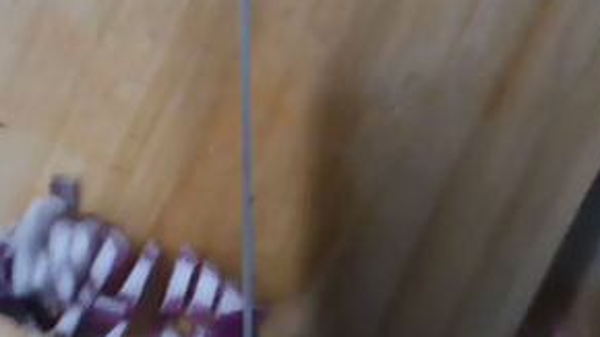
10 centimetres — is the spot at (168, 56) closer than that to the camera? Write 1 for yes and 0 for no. 0
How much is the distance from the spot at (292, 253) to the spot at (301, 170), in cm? 2.6 centimetres.
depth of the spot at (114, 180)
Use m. 0.293 metres.
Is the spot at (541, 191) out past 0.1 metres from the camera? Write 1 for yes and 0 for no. 1
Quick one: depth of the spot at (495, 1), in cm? 29.1 centimetres.
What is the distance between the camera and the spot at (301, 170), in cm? 29.2 centimetres.
